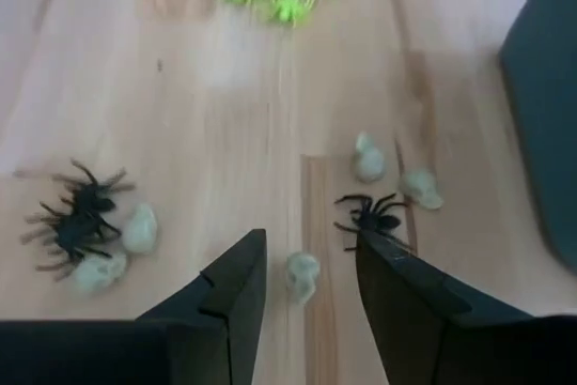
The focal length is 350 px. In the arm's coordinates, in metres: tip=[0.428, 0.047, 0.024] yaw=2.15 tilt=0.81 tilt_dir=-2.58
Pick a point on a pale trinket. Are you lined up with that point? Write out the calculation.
Pale trinket: at (301, 277)
Where the gripper would land if lowered straight down: (312, 267)
Offset right in the image ≈ -0.004 m
Offset up in the image ≈ -0.003 m
Image right, in the arm's axes = (cos(yaw), sin(yaw)) = (cos(2.15), sin(2.15)) = (-0.547, 0.837)
Image up, in the arm's axes = (-sin(yaw), cos(yaw)) = (-0.837, -0.547)
Move = offset right · image right + offset up · image up = -0.004 · (-0.547, 0.837) + (-0.003) · (-0.837, -0.547) = (0.005, -0.002) m
Goal = tip + move = (0.428, 0.047) + (0.005, -0.002) = (0.433, 0.045) m
Distance to move = √(0.005² + (-0.002)²) = 0.005 m
Lined up (within 0.02 m)? 0.005 < 0.02, so yes
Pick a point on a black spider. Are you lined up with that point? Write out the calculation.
Black spider: at (374, 217)
Where the gripper would land if lowered straight down: (312, 267)
Offset right in the image ≈ 0.026 m
Offset up in the image ≈ 0.021 m
Image right, in the arm's axes = (cos(yaw), sin(yaw)) = (cos(2.15), sin(2.15)) = (-0.547, 0.837)
Image up, in the arm's axes = (-sin(yaw), cos(yaw)) = (-0.837, -0.547)
Move = offset right · image right + offset up · image up = 0.026 · (-0.547, 0.837) + 0.021 · (-0.837, -0.547) = (-0.032, 0.010) m
Goal = tip + move = (0.428, 0.047) + (-0.032, 0.010) = (0.396, 0.057) m
Distance to move = √((-0.032)² + 0.010²) = 0.034 m
Lined up (within 0.02 m)? 0.034 ≥ 0.02, so no
